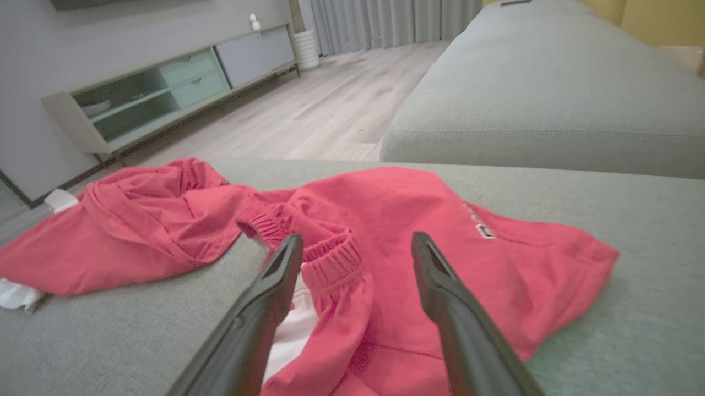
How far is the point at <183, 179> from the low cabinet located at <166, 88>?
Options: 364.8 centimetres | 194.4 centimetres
194.4 centimetres

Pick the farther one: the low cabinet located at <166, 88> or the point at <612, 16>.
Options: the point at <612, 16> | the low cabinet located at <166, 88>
the low cabinet located at <166, 88>

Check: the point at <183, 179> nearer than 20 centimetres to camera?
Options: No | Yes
No

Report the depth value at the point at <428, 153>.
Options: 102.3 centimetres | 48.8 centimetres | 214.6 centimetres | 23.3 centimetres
48.8 centimetres

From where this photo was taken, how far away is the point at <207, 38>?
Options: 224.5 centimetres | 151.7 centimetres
224.5 centimetres

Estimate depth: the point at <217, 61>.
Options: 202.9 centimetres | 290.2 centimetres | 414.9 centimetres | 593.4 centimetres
202.9 centimetres

